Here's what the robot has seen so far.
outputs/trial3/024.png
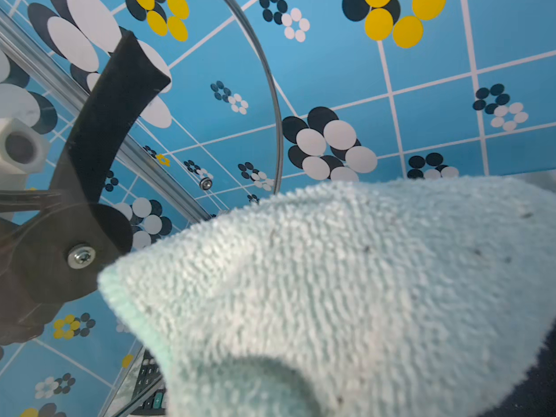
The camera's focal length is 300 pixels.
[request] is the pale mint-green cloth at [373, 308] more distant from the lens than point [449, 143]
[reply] No.
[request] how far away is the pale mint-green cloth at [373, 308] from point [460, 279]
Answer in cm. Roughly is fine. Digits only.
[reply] 2
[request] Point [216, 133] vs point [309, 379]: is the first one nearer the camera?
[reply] No.
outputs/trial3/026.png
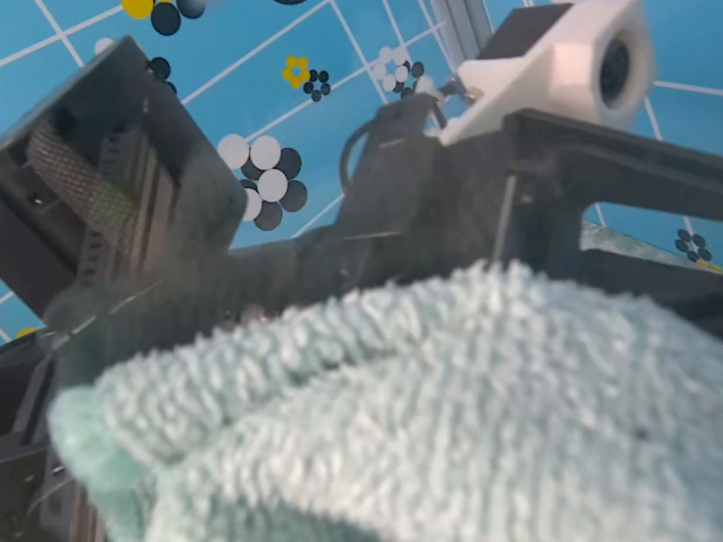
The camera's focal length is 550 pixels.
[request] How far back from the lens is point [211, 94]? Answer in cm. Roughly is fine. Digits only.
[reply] 58
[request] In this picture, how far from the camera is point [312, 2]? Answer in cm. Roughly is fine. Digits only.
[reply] 59
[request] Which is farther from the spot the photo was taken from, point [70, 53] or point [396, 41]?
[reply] point [396, 41]
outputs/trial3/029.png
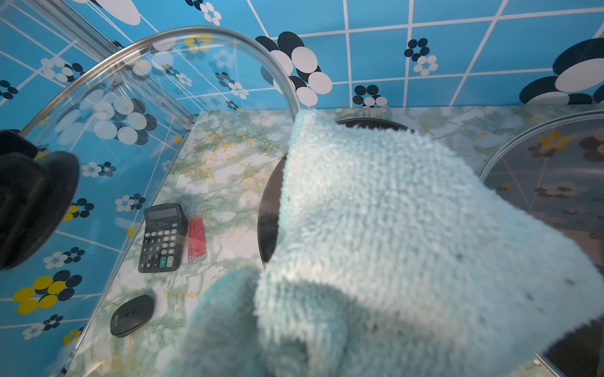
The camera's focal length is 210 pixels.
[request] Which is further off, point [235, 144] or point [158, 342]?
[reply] point [235, 144]
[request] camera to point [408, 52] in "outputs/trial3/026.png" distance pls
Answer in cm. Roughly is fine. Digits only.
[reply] 66
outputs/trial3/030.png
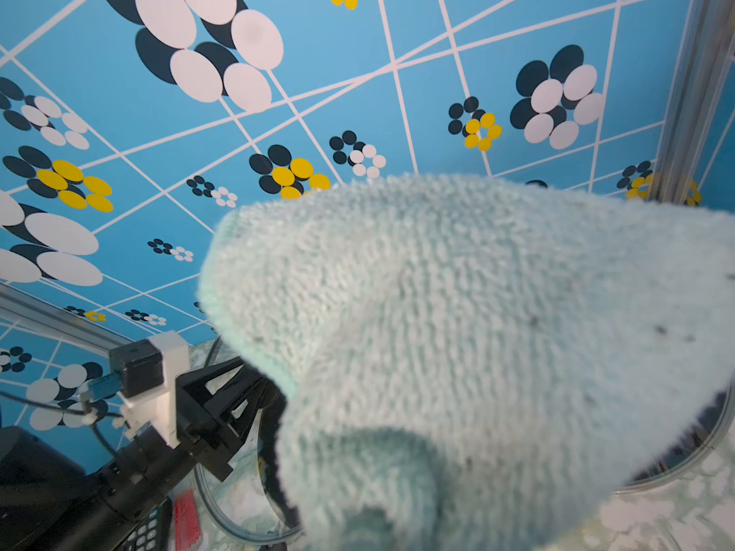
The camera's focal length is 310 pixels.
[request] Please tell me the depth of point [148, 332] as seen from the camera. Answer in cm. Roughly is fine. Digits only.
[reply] 82
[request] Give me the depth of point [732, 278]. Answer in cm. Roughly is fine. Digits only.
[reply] 6
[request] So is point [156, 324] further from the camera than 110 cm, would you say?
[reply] No.
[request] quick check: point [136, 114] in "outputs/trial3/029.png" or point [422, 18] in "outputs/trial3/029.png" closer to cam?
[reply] point [422, 18] in "outputs/trial3/029.png"
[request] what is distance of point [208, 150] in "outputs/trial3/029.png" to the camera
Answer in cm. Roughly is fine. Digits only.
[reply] 62
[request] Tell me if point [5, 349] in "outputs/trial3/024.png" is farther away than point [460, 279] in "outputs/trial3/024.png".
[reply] Yes.
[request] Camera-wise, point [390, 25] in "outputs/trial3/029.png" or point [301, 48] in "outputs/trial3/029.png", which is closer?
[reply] point [390, 25] in "outputs/trial3/029.png"
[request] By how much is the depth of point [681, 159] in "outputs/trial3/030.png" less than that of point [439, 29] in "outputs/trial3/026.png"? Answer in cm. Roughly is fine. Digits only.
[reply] 26
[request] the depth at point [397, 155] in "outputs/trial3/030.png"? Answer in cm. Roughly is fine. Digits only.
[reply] 47
